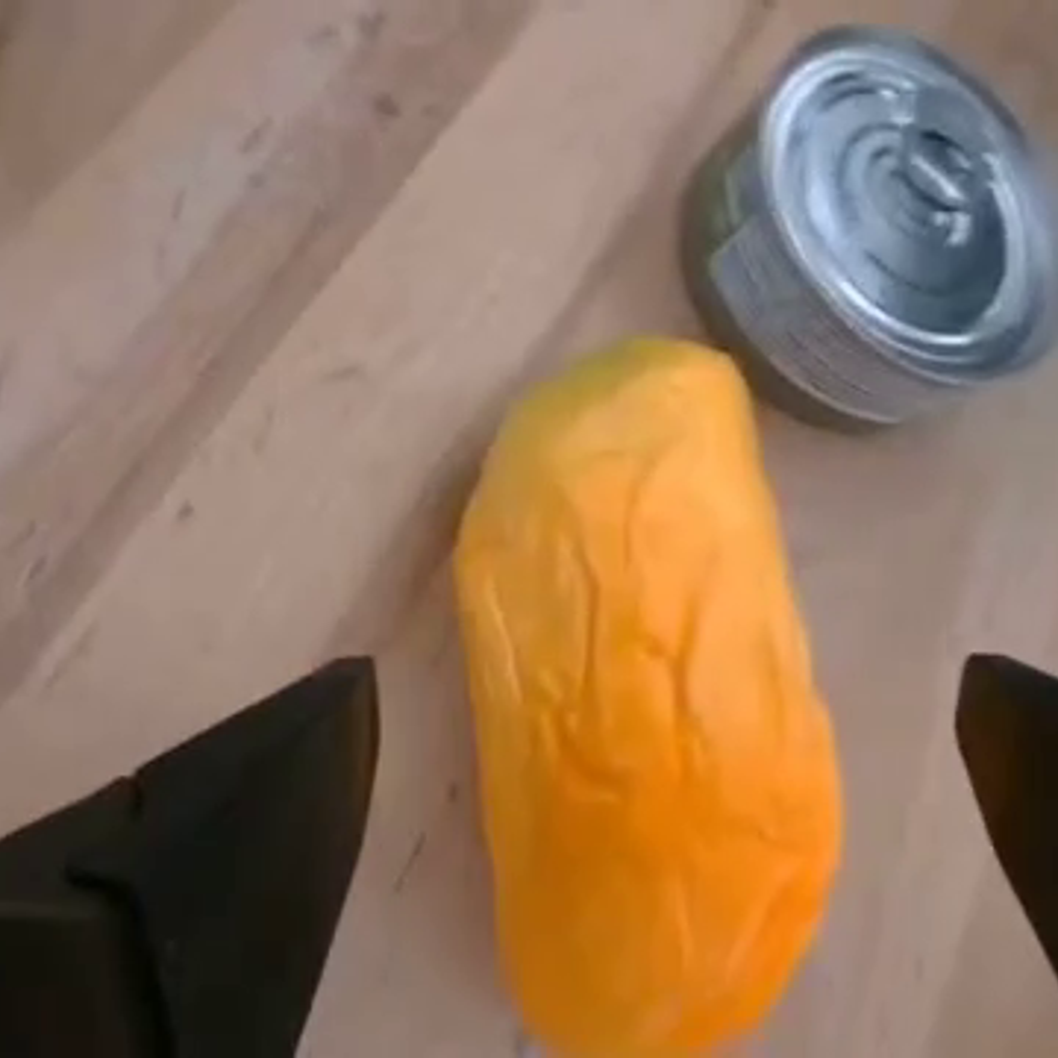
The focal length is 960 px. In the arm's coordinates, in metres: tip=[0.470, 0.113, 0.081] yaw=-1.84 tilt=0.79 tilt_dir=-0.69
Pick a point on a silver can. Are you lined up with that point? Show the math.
Silver can: pixel (874, 224)
Spot straight below the gripper: (566, 733)
Offset right in the image ≈ 0.069 m
Offset up in the image ≈ 0.109 m
Image right, in the arm's axes = (cos(yaw), sin(yaw)) = (cos(-1.84), sin(-1.84)) = (-0.266, -0.964)
Image up, in the arm's axes = (-sin(yaw), cos(yaw)) = (0.964, -0.266)
Move = offset right × image right + offset up × image up = 0.069 × (-0.266, -0.964) + 0.109 × (0.964, -0.266) = (0.087, -0.096) m
Goal = tip + move = (0.470, 0.113) + (0.087, -0.096) = (0.557, 0.017) m
Length of the move = √(0.087² + (-0.096)²) = 0.130 m
Lined up (within 0.02 m)? 0.130 ≥ 0.02, so no
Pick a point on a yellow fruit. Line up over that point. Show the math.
Yellow fruit: pixel (659, 753)
Spot straight below the gripper: (566, 733)
Offset right in the image ≈ 0.012 m
Offset up in the image ≈ -0.003 m
Image right, in the arm's axes = (cos(yaw), sin(yaw)) = (cos(-1.84), sin(-1.84)) = (-0.266, -0.964)
Image up, in the arm's axes = (-sin(yaw), cos(yaw)) = (0.964, -0.266)
Move = offset right × image right + offset up × image up = 0.012 × (-0.266, -0.964) + (-0.003) × (0.964, -0.266) = (-0.006, -0.011) m
Goal = tip + move = (0.470, 0.113) + (-0.006, -0.011) = (0.464, 0.102) m
Length of the move = √((-0.006)² + (-0.011)²) = 0.013 m
Lined up to begin with (within 0.02 m)? 0.013 < 0.02, so yes
